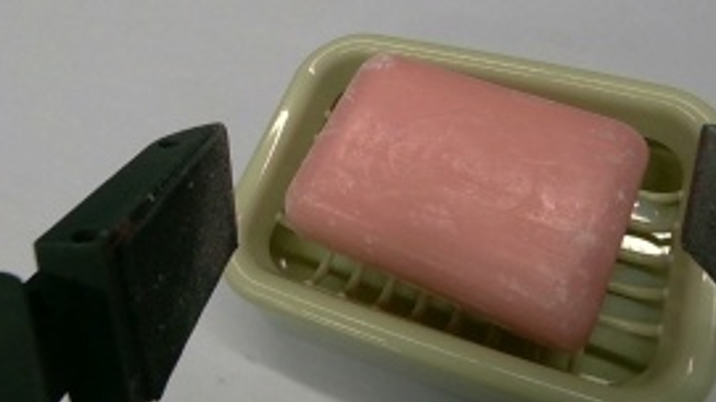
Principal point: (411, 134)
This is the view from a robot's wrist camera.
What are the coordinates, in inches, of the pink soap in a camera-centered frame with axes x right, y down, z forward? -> 0.5, 0.4, 5.2
